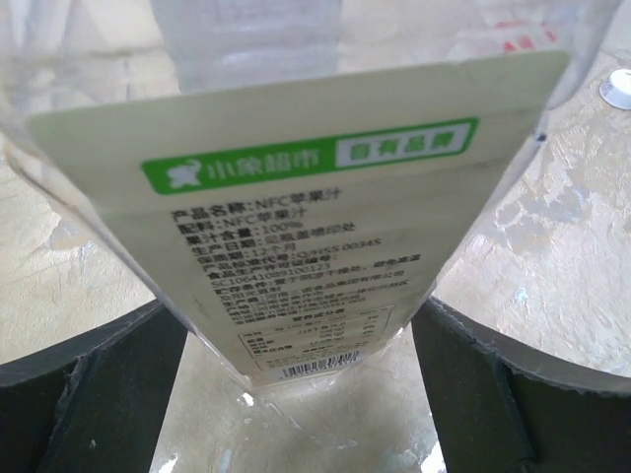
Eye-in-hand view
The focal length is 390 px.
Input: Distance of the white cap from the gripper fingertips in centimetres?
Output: 28.3
